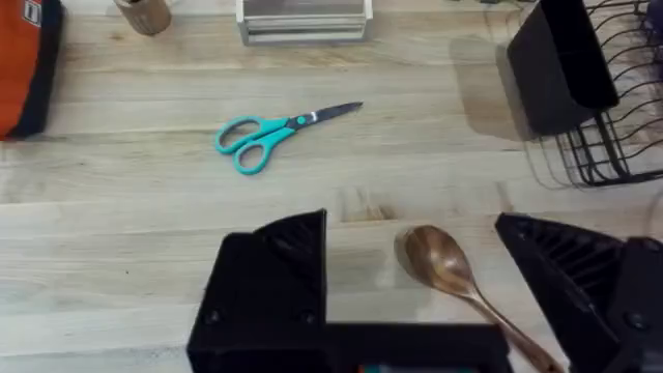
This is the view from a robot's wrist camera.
Question: Is point x=147, y=326 or point x=602, y=160 the nearer one?
Answer: point x=147, y=326

Question: How far do you reckon point x=501, y=42 is from point x=147, y=326, in mm?
Answer: ~636 millimetres

Question: Camera distance of point x=356, y=162, in mm?
Answer: ~522 millimetres

